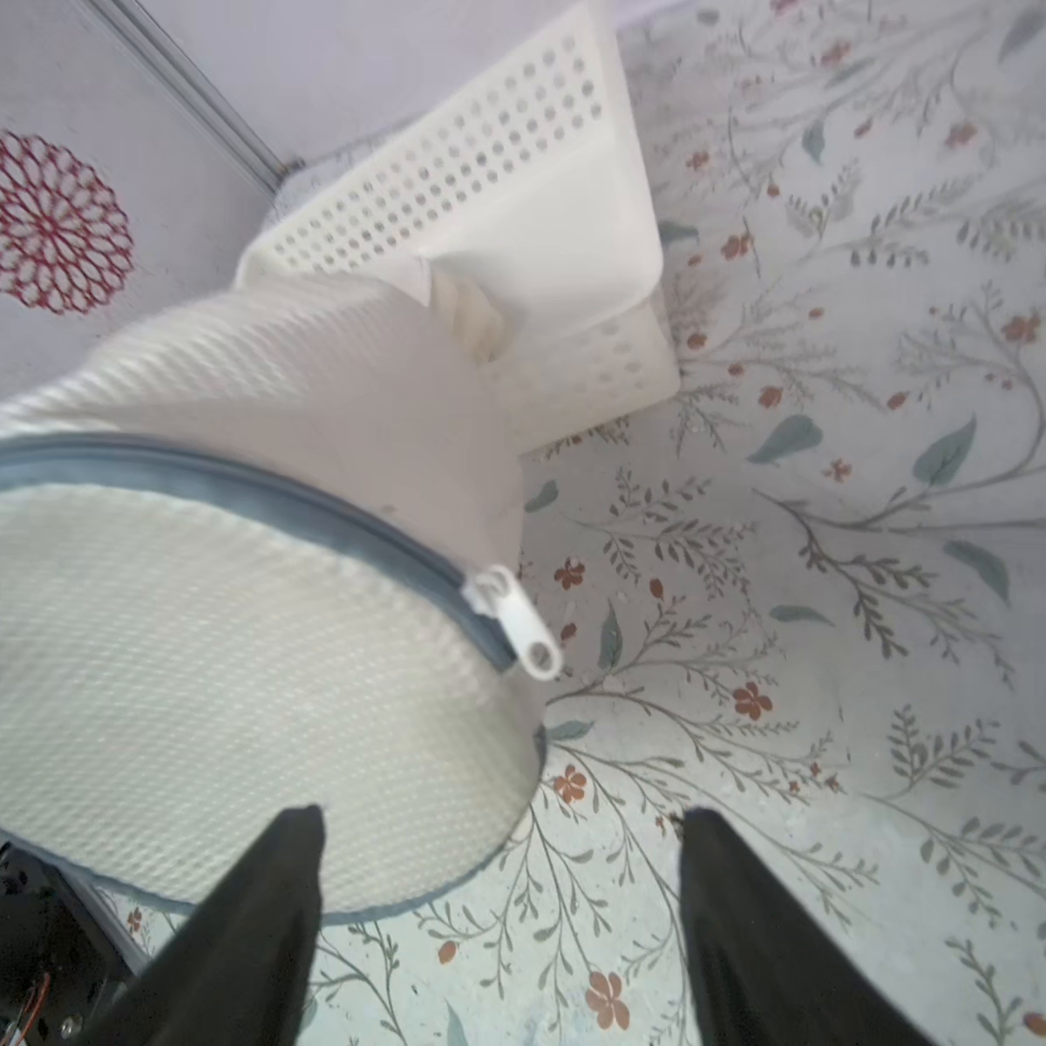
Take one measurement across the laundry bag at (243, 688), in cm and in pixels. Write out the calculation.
Actual size ≈ 14.9 cm
Endpoints: (72, 373), (365, 911)
Size in the image = √((365 - 72)² + (911 - 373)²) = 613 px
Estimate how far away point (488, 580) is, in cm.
12.3
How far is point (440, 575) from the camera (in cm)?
12.1
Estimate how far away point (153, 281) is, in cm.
73.1
